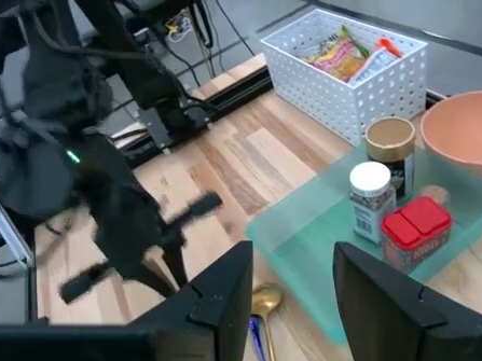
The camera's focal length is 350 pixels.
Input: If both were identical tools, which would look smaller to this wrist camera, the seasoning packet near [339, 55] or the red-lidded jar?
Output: the seasoning packet
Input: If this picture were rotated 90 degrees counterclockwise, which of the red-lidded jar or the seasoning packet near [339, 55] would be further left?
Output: the seasoning packet
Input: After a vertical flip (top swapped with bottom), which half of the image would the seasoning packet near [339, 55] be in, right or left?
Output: right
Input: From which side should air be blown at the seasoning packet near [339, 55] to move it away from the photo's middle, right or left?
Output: left
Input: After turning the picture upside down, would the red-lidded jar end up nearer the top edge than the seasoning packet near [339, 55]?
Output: yes
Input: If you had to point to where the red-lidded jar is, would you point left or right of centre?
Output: right
